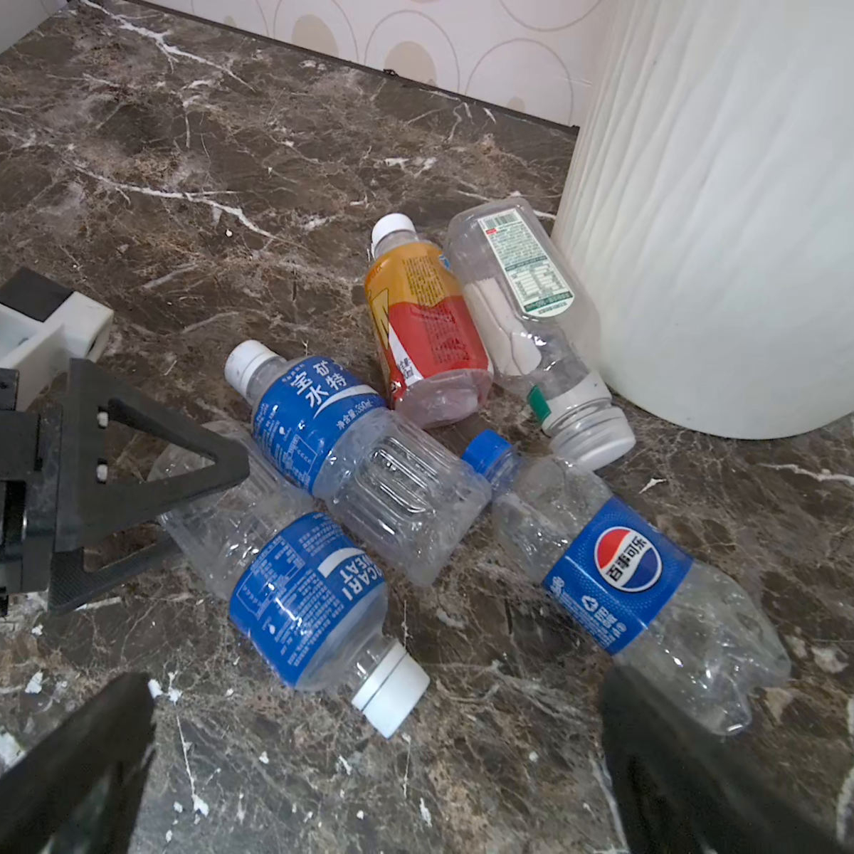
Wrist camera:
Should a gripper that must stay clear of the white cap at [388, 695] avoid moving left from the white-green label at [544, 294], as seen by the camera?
yes
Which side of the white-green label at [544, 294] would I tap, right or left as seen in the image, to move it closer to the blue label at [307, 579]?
right
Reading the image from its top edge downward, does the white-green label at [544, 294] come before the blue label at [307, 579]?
yes
